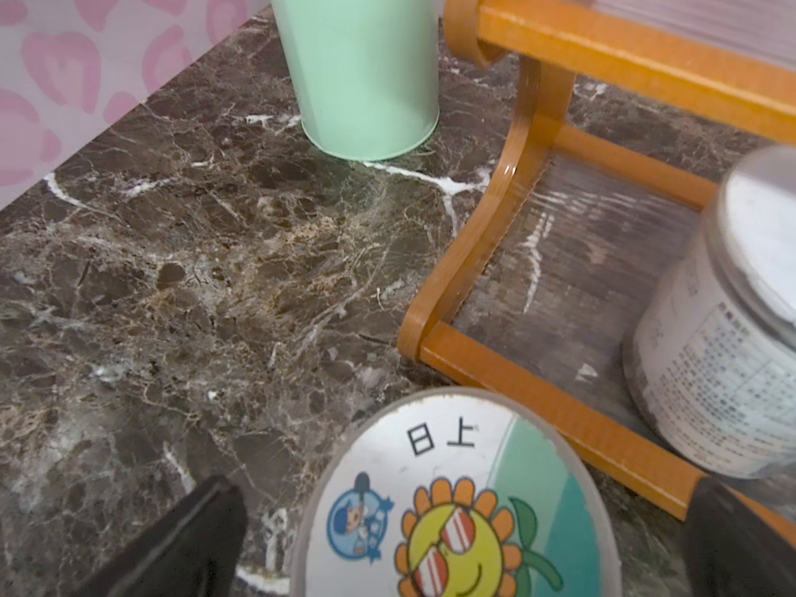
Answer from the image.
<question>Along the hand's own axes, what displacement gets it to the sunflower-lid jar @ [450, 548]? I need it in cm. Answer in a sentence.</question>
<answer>The gripper should go 0.2 cm to the left, 3.0 cm down and 0.8 cm forward.</answer>
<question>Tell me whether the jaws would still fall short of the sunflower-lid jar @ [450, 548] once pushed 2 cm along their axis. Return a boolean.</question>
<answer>False</answer>
